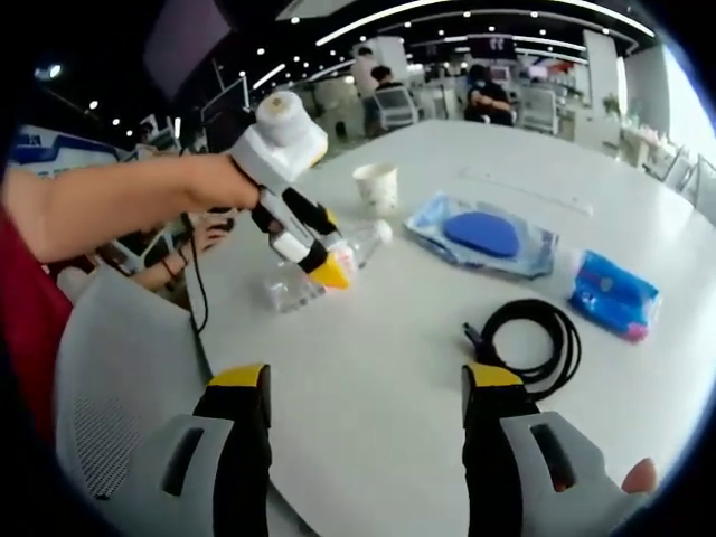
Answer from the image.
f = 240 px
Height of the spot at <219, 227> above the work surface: 25 mm
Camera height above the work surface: 207 mm
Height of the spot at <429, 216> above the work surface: 16 mm
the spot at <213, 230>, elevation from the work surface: 30 mm
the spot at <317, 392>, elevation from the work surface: 0 mm
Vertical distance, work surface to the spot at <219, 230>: 21 mm
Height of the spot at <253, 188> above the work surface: 158 mm
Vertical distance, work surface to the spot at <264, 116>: 212 mm
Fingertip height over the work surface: 82 mm
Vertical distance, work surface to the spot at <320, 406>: 0 mm
